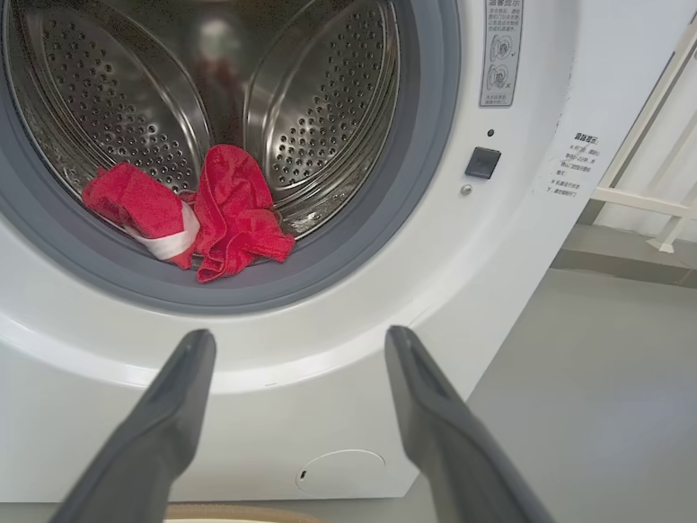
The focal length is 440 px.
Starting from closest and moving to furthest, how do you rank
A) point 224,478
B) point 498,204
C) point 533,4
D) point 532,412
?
point 533,4, point 498,204, point 224,478, point 532,412

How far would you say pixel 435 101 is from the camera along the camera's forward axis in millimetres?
311

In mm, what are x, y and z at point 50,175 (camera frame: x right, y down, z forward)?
(-232, -67, 318)

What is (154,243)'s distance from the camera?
0.374 meters

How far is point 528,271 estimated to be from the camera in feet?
1.306

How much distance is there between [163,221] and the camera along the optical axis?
380mm

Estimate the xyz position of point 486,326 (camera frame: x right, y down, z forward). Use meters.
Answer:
(0.126, 0.062, 0.426)

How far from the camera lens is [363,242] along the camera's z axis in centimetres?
36.4

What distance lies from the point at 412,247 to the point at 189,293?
192 mm

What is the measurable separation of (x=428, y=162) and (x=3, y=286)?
33.8 cm

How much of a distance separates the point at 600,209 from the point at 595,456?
97.0cm

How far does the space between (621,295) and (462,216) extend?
115.2 centimetres

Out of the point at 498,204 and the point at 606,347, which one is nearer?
the point at 498,204

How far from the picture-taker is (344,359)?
1.364 ft

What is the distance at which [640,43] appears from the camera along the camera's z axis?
0.308m

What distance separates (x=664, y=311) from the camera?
4.235 ft

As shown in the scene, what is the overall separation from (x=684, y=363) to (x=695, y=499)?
0.433 meters

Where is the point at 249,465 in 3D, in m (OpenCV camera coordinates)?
(-0.112, 0.231, 0.483)

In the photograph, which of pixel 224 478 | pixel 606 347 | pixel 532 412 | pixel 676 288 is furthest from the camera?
pixel 676 288

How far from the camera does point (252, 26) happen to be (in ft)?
1.645

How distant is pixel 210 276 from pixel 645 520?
740mm

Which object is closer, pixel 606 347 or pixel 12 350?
pixel 12 350
